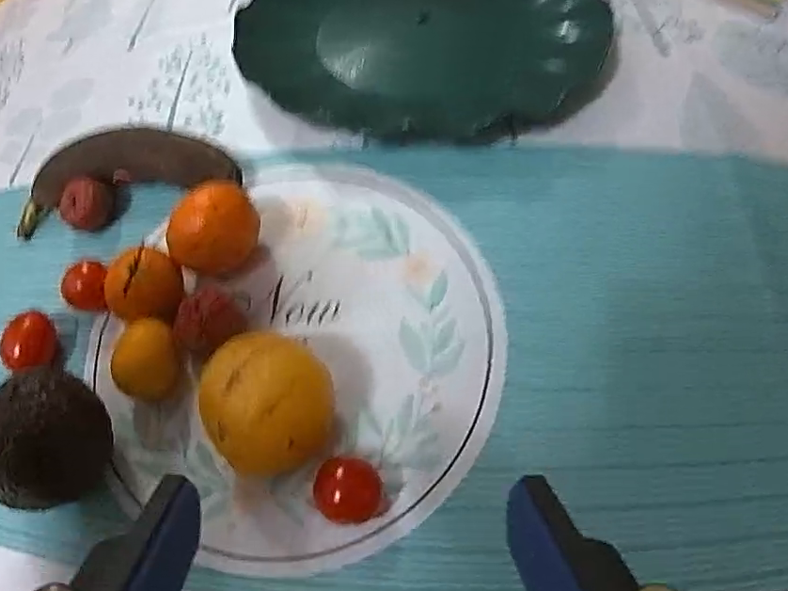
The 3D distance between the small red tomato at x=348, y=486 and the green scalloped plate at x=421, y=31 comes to 278 millimeters.
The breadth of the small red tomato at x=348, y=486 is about 26 millimeters.
